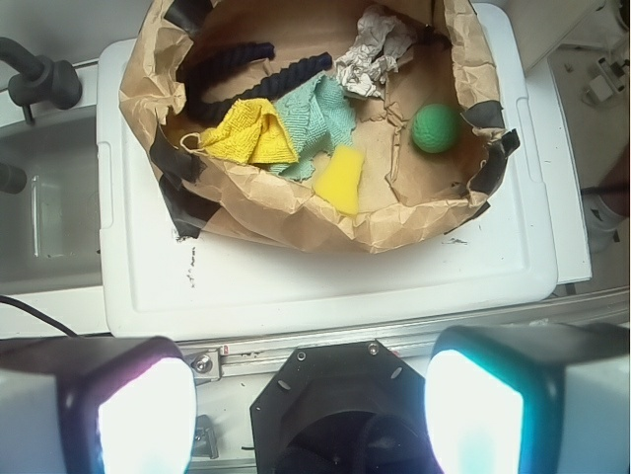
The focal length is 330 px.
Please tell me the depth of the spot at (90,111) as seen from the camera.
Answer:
Roughly 32.2cm.
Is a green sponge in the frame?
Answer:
Yes.
